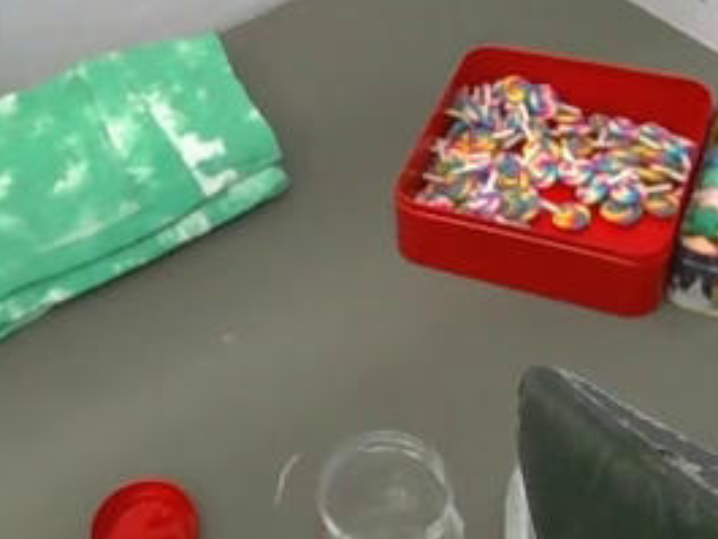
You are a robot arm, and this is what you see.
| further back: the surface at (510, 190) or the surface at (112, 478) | The surface at (510, 190) |
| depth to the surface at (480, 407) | 0.689 m |
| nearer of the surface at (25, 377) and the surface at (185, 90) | The surface at (25, 377) |
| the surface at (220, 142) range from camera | 0.811 m |
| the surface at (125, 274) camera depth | 0.782 m |
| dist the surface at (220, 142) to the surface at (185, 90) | 0.067 m |
